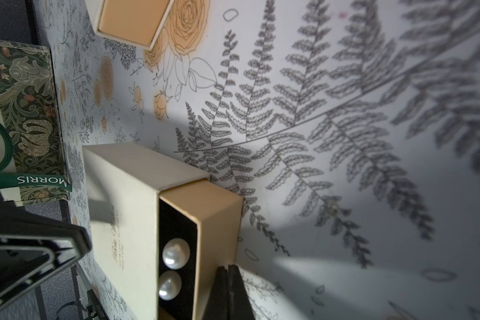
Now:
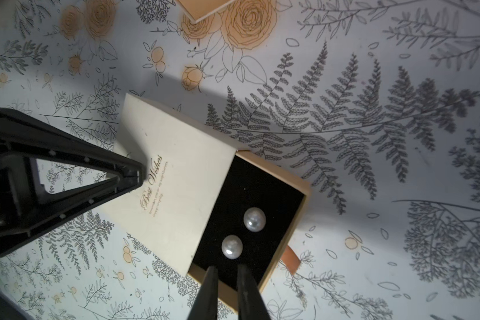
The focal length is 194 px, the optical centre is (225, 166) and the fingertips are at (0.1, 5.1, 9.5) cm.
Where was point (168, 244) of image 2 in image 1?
[137, 302]
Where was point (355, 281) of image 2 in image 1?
out of view
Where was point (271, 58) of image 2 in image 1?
[214, 47]
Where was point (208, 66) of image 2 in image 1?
[167, 87]
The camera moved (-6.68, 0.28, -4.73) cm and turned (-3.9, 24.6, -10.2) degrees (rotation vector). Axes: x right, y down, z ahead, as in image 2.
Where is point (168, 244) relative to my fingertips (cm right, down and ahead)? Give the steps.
Match in image 1: (137, 302)
Lens distortion: small
With the camera's turn undone = (137, 302) rotated by (3.9, -24.6, 10.2) degrees = (-24, 301)
Shift in x = -24 - 168 = -192 px
Pixels from centre = -24 - 225 = -249 px
Depth = (focal length * move right - pixels from centre * move ahead) / shift = (194 * (-6.68) - (-249) * (-4.73)) / (-192) = (-1295.92 - 1177.77) / (-192) = -2473.69 / (-192) = 12.9 cm
Right of the camera: about -3.8 cm
Down from the camera: about 4.8 cm
From the fingertips = (right, down, depth) - fingertips = (-3.8, 4.8, 12.9) - (0.1, 5.1, 9.5) = (-3.9, -0.3, 3.4) cm
Would closing now pinch that exact spot? no
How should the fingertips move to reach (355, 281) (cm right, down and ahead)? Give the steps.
Match in image 1: out of view, so can't triangulate
Estimated depth: about 12.9 cm
Right of the camera: about 8.6 cm
Down from the camera: about 7.1 cm
From the fingertips = (right, down, depth) - fingertips = (8.6, 7.1, 12.9) - (0.1, 5.1, 9.5) = (8.5, 2.0, 3.4) cm
Would closing now pinch that exact spot? no
